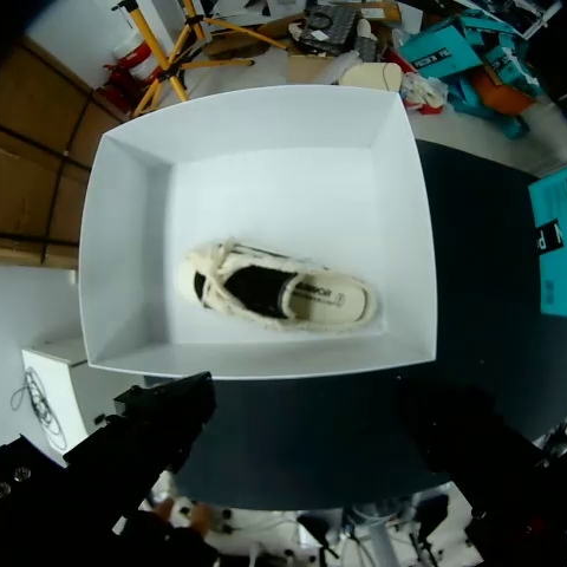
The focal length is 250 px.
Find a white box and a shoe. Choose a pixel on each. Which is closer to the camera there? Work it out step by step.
White box: pixel (297, 170), depth ≈ 33.9 cm
Shoe: pixel (273, 289), depth ≈ 27.5 cm
Depths: 27.5 < 33.9
Closer: shoe
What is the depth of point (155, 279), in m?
0.34
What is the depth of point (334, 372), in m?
0.21
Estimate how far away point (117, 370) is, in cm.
20.9
